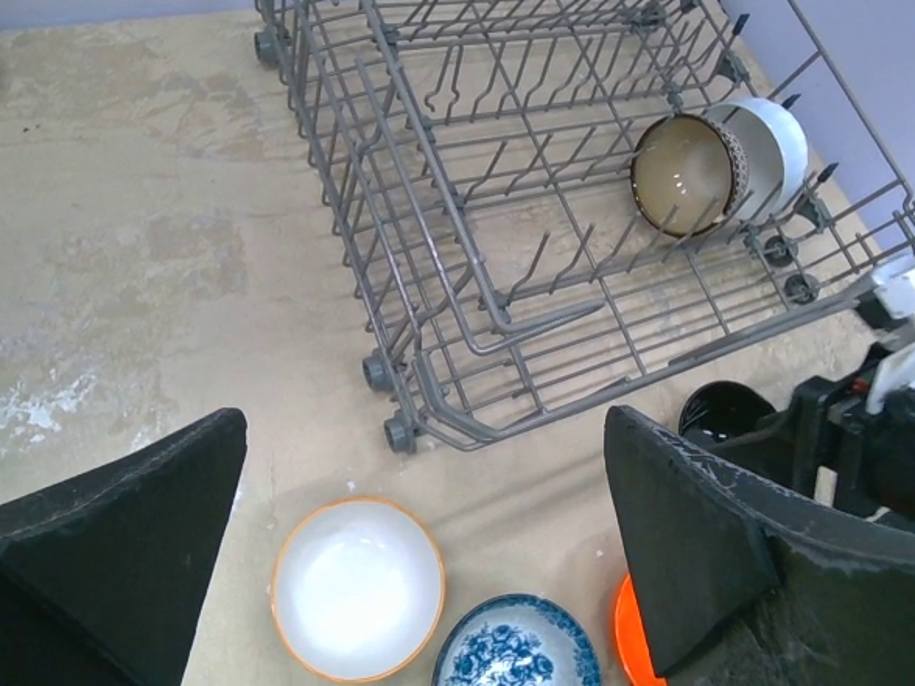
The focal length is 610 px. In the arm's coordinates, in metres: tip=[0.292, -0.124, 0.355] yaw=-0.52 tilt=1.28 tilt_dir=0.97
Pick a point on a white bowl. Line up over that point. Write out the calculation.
White bowl: at (358, 588)
Where the gripper would land: (326, 536)
Offset right in the picture ≈ 0.026 m
Offset up in the picture ≈ -0.032 m
Picture right, in the arm's axes = (cos(yaw), sin(yaw)) = (cos(-0.52), sin(-0.52)) = (0.868, -0.497)
Picture up, in the arm's axes = (-sin(yaw), cos(yaw)) = (0.497, 0.868)
Move = offset right × picture right + offset up × picture up = 0.026 × (0.868, -0.497) + (-0.032) × (0.497, 0.868) = (0.007, -0.041) m
Target = tip + move = (0.292, -0.124) + (0.007, -0.041) = (0.299, -0.165) m
Distance to move = √(0.007² + (-0.041)²) = 0.042 m
Already lined up (within 0.02 m)? 0.042 ≥ 0.02, so no
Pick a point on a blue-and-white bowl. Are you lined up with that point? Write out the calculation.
Blue-and-white bowl: at (517, 640)
Where the gripper would land: (326, 536)
Offset right in the picture ≈ 0.145 m
Offset up in the picture ≈ -0.067 m
Picture right, in the arm's axes = (cos(yaw), sin(yaw)) = (cos(-0.52), sin(-0.52)) = (0.868, -0.497)
Picture up, in the arm's axes = (-sin(yaw), cos(yaw)) = (0.497, 0.868)
Move = offset right × picture right + offset up × picture up = 0.145 × (0.868, -0.497) + (-0.067) × (0.497, 0.868) = (0.093, -0.130) m
Target = tip + move = (0.292, -0.124) + (0.093, -0.130) = (0.385, -0.254) m
Distance to move = √(0.093² + (-0.130)²) = 0.160 m
Lined up (within 0.02 m)? 0.160 ≥ 0.02, so no
